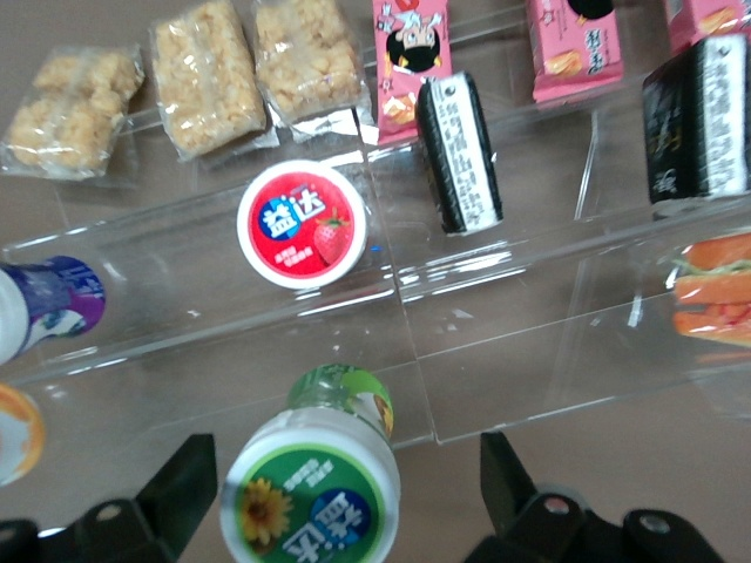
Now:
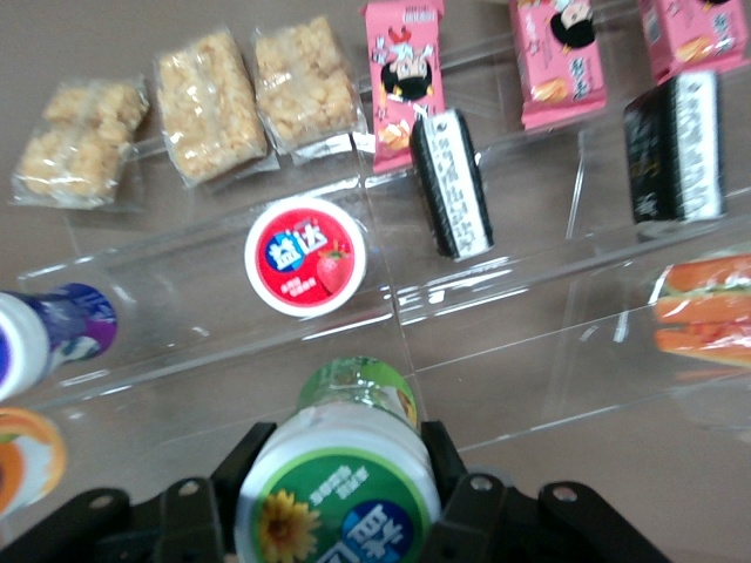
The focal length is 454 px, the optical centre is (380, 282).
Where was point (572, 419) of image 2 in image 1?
[577, 410]
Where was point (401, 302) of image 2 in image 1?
[403, 280]
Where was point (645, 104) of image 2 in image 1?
[667, 74]
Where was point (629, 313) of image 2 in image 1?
[643, 301]
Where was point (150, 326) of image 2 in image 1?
[143, 306]
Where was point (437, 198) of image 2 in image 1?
[443, 168]
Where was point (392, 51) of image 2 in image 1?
[399, 18]
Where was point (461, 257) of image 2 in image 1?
[468, 231]
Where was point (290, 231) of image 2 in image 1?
[286, 196]
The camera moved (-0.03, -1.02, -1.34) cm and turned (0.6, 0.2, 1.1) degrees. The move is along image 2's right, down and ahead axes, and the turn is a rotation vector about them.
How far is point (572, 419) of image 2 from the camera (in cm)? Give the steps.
Match in image 1: (577, 410)
Lens distortion: small
Corrected for the turn = (577, 410) rotated by (-0.6, -0.2, -1.1) degrees = (578, 411)
Parallax in y = 411 − 419 = -8 px, too small to triangulate
Estimated depth ≈ 37.9 cm
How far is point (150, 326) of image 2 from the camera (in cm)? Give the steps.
Match in image 1: (143, 306)
Lens distortion: small
Corrected for the turn = (143, 306) rotated by (-0.6, -0.2, -1.1) degrees = (141, 315)
Parallax in y = 315 − 326 = -11 px
Pixels from centre = 315 − 282 = 33 px
Depth = (focal length × move down − pixels from centre × move ahead) ÷ parallax = (454 × (-1.02) − 33 × (-1.34)) ÷ (-11) = (-463.08 − (-44.22)) ÷ (-11) = -418.86 ÷ (-11) = 38.1 cm
